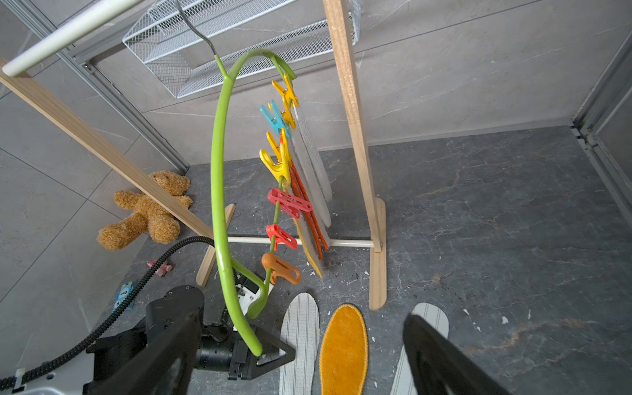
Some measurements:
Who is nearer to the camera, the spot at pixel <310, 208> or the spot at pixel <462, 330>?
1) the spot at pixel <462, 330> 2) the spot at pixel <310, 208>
2
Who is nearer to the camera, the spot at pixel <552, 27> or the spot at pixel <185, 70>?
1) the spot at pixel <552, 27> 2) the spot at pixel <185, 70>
1
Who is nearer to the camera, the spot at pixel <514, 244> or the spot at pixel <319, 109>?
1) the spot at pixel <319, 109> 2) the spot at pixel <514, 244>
2
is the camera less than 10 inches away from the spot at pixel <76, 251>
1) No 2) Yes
1
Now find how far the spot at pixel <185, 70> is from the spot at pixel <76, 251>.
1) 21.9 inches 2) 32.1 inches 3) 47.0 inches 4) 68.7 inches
1
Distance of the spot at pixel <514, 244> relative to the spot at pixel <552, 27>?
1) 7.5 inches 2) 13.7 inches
2
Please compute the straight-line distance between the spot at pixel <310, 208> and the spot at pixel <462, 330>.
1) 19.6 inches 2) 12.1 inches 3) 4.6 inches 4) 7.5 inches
2
